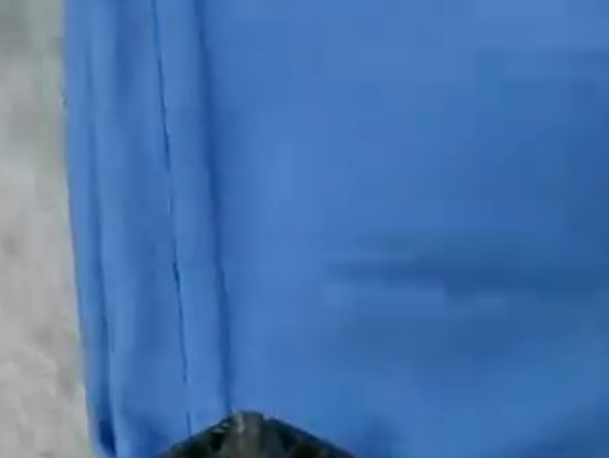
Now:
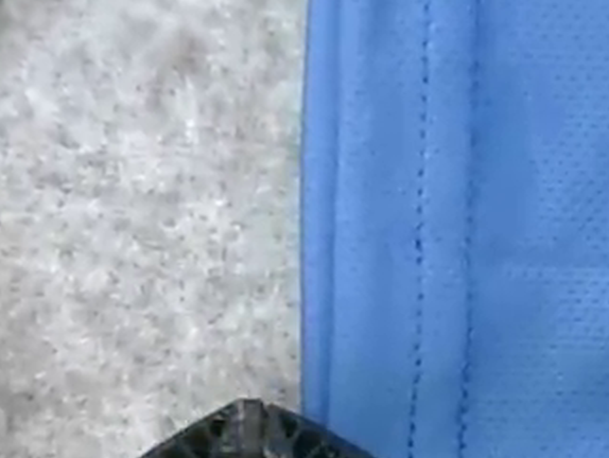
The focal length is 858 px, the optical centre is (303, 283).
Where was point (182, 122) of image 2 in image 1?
out of view
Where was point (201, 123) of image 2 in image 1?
out of view
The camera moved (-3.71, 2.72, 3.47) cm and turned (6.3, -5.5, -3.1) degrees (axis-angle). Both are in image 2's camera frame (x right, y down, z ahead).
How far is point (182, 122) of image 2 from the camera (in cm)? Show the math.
In image 1: out of view, so can't triangulate
Depth ≈ 12.5 cm
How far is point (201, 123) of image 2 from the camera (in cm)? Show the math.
In image 1: out of view, so can't triangulate
Depth ≈ 12.5 cm
